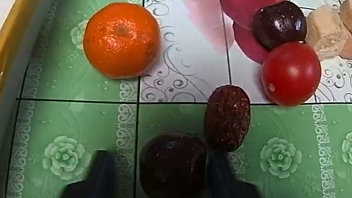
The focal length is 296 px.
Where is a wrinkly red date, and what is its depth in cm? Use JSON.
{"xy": [227, 117], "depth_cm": 12.1}
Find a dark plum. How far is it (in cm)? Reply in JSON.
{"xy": [172, 168], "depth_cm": 10.7}
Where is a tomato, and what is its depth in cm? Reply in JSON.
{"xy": [291, 73], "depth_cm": 12.4}
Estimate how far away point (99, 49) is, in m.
0.12
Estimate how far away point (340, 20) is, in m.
0.14
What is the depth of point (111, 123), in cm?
13.6
